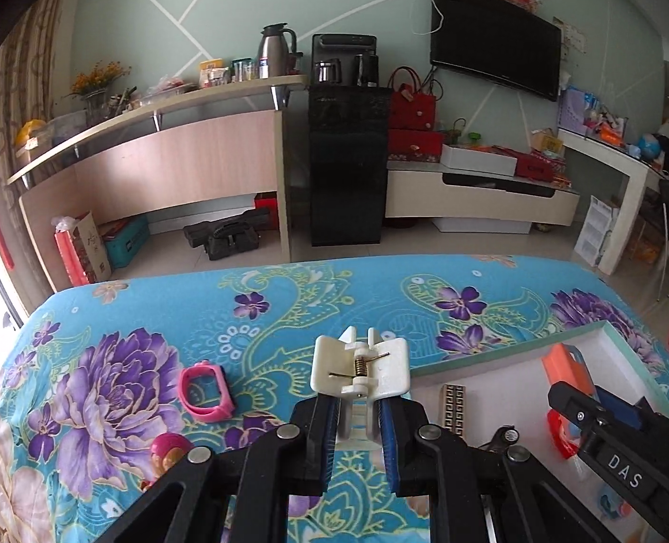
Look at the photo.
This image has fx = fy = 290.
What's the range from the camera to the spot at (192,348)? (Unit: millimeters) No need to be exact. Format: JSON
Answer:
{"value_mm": 275}
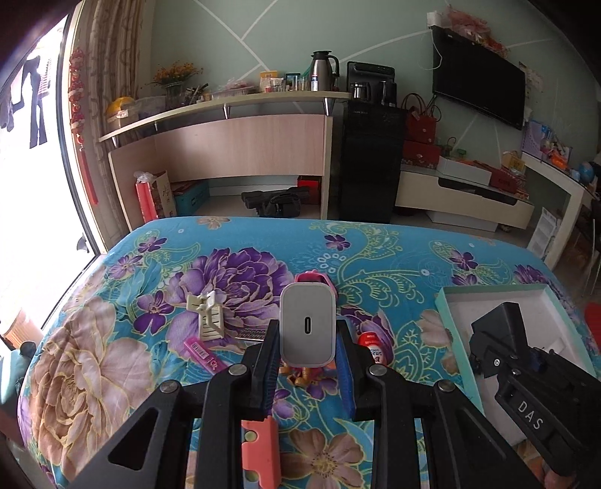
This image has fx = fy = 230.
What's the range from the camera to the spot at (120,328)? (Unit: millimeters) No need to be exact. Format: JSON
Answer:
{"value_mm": 234}
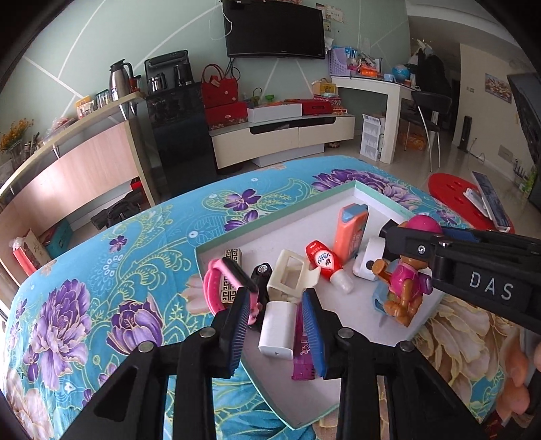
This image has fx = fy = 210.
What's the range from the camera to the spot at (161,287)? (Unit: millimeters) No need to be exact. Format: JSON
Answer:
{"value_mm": 241}
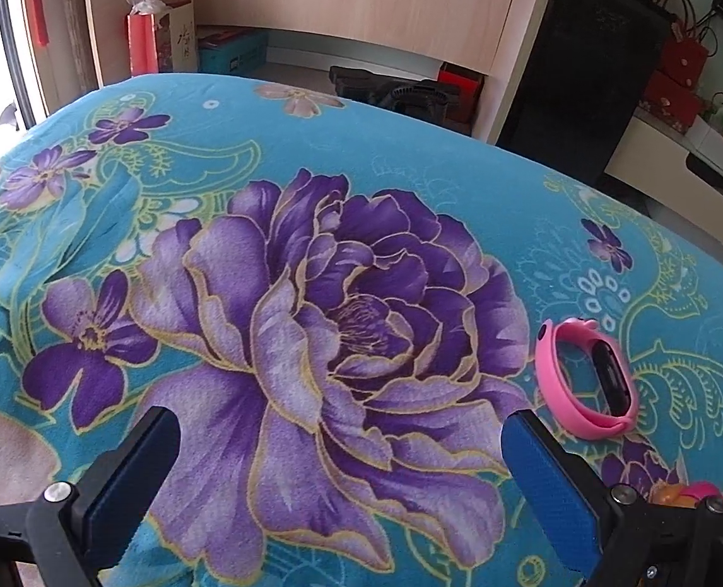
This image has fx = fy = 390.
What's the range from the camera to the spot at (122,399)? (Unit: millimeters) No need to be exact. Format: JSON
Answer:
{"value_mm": 127}
